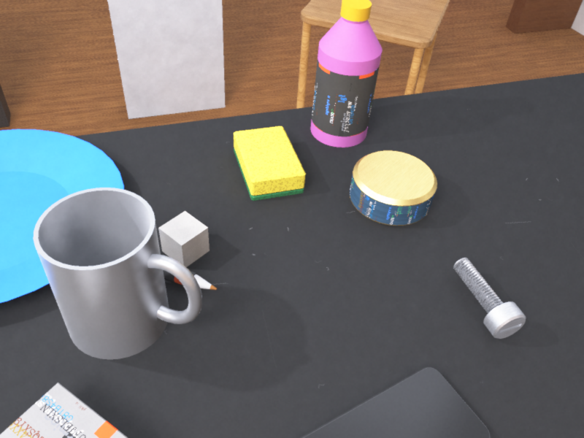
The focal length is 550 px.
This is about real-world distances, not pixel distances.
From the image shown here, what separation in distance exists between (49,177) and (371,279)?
1.123ft

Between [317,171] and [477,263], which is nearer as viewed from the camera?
[477,263]

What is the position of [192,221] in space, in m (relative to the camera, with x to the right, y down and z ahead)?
(-0.089, 0.002, 0.494)

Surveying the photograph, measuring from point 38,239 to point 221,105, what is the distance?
1.879m

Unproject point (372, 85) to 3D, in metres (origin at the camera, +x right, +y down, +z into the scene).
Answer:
(0.088, -0.145, 0.598)

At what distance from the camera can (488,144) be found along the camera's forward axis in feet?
2.167

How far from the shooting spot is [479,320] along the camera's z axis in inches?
18.57

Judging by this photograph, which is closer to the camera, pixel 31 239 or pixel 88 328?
pixel 88 328

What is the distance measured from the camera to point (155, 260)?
0.379 meters

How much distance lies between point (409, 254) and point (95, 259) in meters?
0.282

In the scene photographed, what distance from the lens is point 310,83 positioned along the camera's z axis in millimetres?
2374

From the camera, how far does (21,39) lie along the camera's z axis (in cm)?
249.8

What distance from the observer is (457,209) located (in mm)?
573

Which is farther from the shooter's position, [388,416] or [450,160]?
[450,160]

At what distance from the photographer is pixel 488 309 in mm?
462

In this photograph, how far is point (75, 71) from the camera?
2332 millimetres

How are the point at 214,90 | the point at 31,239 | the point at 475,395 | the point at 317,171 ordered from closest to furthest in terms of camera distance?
the point at 475,395 < the point at 31,239 < the point at 317,171 < the point at 214,90

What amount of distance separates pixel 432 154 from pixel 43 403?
471mm

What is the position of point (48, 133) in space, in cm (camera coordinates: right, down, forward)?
(-26.2, -9.2, 59.1)

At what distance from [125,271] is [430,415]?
0.784 ft

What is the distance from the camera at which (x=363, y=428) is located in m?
0.388

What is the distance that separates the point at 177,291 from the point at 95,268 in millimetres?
129

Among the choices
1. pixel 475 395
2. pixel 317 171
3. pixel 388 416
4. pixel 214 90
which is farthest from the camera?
pixel 214 90
